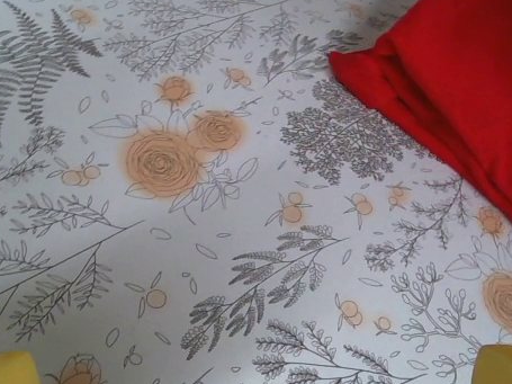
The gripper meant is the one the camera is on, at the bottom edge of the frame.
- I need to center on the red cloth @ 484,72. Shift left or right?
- right
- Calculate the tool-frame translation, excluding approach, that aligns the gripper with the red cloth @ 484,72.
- 6.1 inches to the right; 1.1 inches up
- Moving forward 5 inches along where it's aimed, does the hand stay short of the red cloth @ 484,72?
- yep
